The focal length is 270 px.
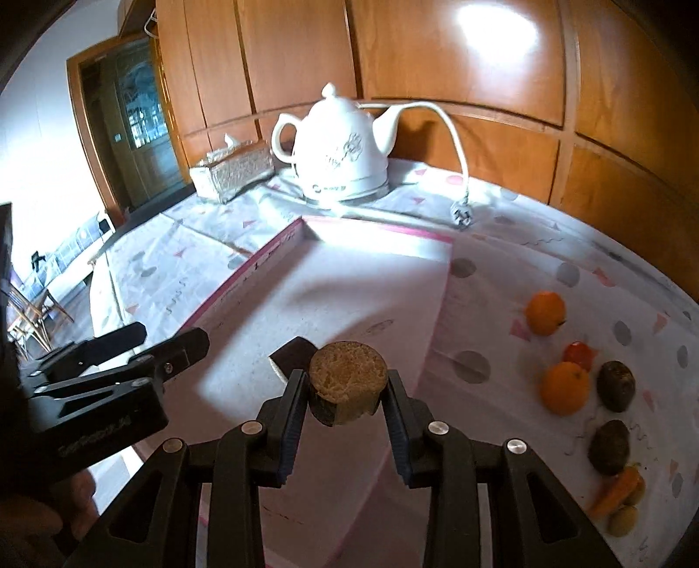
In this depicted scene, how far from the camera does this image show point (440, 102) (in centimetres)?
33.6

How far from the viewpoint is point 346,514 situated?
4.72 inches

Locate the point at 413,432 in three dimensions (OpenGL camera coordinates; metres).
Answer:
(0.021, -0.039, -0.073)

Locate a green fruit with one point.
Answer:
[622,519]

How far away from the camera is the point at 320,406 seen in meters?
0.103

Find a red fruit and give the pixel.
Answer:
(578, 354)

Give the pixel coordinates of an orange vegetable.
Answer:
(615,489)

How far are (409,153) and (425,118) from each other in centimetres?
8.1

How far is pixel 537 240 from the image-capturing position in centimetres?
29.2

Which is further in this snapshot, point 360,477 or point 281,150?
point 281,150

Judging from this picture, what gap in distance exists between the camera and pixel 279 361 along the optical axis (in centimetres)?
18.1

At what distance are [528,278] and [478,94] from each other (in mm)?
305

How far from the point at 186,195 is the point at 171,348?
0.725 meters

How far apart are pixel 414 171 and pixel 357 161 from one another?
126mm

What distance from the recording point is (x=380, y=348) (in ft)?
0.662

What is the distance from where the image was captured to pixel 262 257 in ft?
0.905

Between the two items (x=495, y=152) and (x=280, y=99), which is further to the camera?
(x=280, y=99)

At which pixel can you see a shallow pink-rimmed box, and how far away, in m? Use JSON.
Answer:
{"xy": [261, 257], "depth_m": 0.275}

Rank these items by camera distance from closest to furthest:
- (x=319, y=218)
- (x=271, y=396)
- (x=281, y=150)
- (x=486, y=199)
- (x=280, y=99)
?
(x=271, y=396) < (x=319, y=218) < (x=486, y=199) < (x=281, y=150) < (x=280, y=99)

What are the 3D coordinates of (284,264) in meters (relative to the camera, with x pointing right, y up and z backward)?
(-0.067, 0.045, -0.295)

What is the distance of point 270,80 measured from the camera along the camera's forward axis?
497 millimetres
